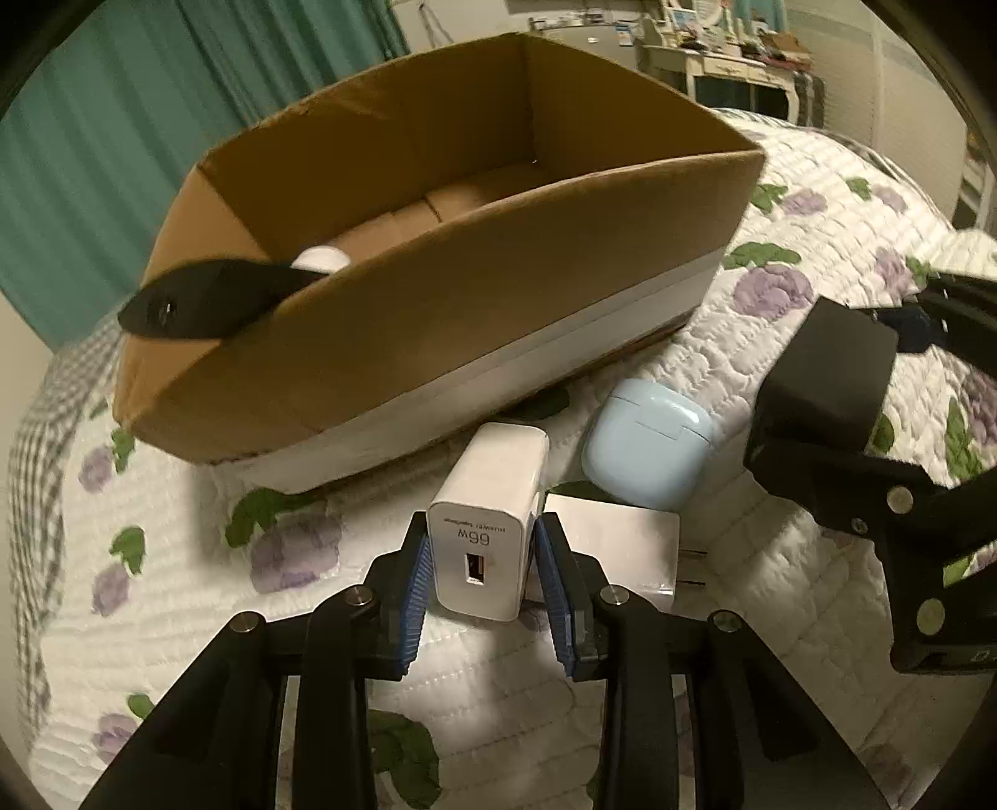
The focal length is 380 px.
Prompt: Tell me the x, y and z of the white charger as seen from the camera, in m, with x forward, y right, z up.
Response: (0.099, 0.000, -0.022)

